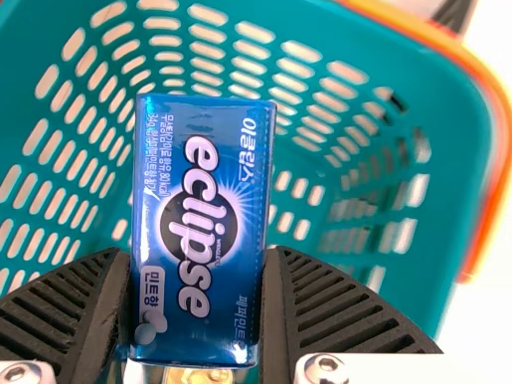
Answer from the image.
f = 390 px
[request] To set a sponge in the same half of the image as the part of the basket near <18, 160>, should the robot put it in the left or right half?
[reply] Left
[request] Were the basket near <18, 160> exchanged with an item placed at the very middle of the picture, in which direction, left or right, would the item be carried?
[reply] Left
